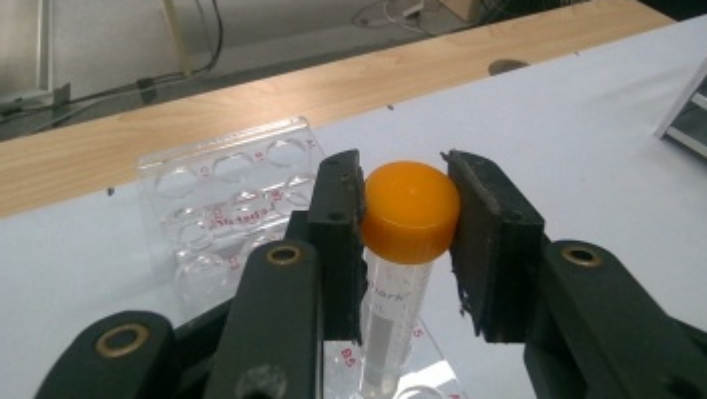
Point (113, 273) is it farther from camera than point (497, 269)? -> yes
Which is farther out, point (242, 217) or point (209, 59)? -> point (209, 59)
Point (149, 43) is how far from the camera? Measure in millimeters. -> about 1605 millimeters
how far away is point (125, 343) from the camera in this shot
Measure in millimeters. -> about 59 millimeters
